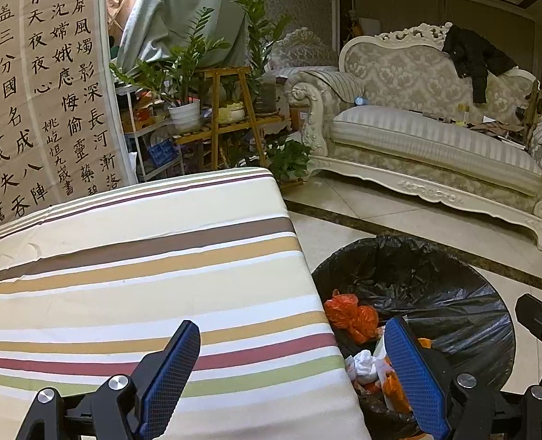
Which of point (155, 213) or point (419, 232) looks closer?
point (155, 213)

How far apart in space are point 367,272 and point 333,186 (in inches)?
55.74

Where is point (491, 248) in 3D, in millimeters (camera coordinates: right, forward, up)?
(1155, 1156, -117)

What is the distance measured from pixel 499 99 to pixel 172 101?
2044 millimetres

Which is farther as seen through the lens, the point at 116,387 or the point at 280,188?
the point at 280,188

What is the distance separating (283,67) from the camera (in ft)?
9.321

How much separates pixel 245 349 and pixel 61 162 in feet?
3.475

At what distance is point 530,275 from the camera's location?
3.142 ft

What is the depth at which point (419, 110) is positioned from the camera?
5.624 feet

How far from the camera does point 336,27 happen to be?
3898 millimetres

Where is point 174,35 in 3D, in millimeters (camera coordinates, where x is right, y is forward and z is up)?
(-539, 1247, 1020)

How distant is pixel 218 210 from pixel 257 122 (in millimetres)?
1084

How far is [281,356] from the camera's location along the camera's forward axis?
0.177m

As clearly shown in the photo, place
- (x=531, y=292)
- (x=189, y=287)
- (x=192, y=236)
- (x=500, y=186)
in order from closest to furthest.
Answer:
(x=189, y=287) → (x=192, y=236) → (x=531, y=292) → (x=500, y=186)

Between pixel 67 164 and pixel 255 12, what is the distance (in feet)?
3.380

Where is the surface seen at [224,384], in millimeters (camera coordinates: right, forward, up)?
(-32, 161, -107)

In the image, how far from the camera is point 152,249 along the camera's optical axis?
295 millimetres

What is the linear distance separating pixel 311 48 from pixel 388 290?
3.803 m

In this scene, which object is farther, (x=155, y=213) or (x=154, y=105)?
(x=154, y=105)

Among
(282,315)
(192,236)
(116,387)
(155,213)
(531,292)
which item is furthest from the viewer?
(531,292)

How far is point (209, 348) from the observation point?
7.35 inches

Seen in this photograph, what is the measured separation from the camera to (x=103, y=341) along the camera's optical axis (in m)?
0.192

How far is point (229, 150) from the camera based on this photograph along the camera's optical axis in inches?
55.27
